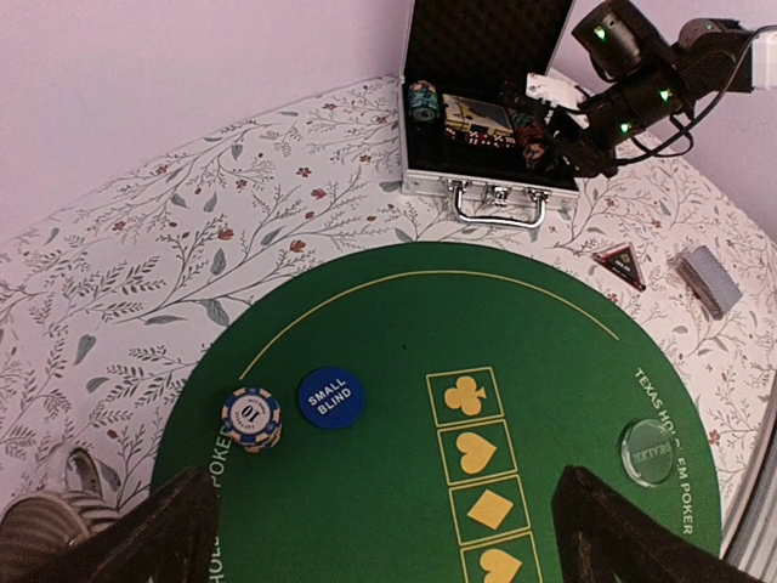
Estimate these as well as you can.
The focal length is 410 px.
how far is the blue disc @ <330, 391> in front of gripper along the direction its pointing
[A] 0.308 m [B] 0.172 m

[B] 0.172 m

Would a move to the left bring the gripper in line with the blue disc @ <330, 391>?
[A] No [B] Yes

[B] Yes

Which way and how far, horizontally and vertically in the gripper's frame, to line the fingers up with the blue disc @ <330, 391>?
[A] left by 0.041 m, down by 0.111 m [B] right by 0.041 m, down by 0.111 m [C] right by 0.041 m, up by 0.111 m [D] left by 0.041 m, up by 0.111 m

[A] left by 0.041 m, down by 0.111 m

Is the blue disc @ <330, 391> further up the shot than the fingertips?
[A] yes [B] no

[A] yes

